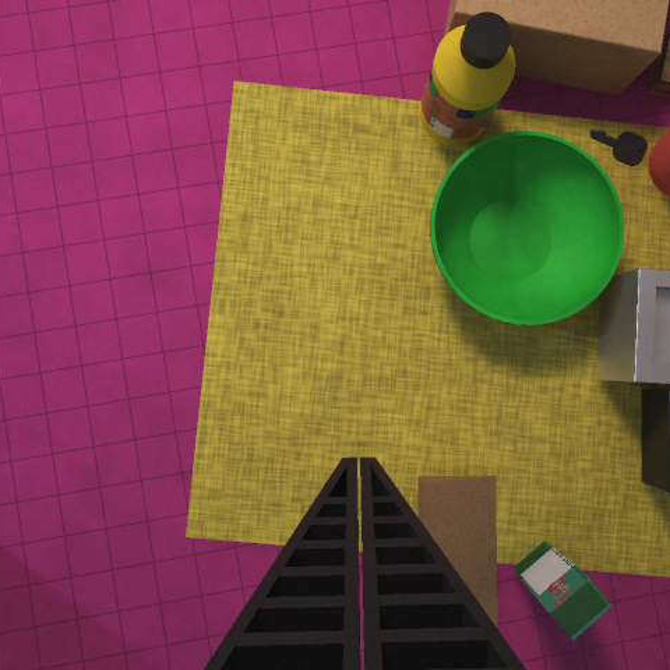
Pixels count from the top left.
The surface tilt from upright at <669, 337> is 90°.
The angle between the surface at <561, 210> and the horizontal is 37°.
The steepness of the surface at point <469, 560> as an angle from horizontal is 28°.
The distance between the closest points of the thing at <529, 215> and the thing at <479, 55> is 0.015 m.
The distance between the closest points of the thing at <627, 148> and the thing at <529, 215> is 0.049 m.
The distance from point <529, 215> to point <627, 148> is 0.097 m.
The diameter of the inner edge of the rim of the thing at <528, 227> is 0.135 m.
